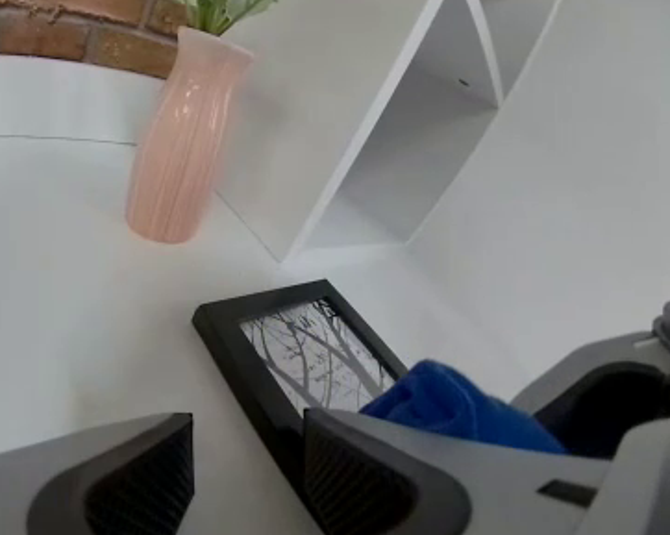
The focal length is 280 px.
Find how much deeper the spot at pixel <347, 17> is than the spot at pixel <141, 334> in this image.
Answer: 2 inches
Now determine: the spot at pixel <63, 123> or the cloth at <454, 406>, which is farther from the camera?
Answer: the spot at pixel <63, 123>
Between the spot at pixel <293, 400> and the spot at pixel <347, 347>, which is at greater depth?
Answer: the spot at pixel <347, 347>
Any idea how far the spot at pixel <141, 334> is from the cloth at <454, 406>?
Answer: 5 inches
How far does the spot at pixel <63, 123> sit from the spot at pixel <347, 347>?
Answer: 13 inches
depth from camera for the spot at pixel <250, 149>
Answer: 9 inches
